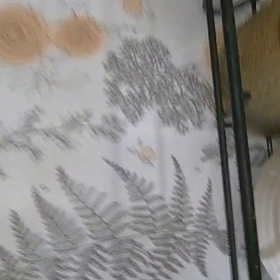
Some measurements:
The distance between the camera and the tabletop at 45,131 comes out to 25.0 centimeters.
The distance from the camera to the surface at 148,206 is 24.8 centimeters.
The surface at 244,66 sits 18.4 centimeters from the camera.
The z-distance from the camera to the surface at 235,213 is 25.1 centimeters.
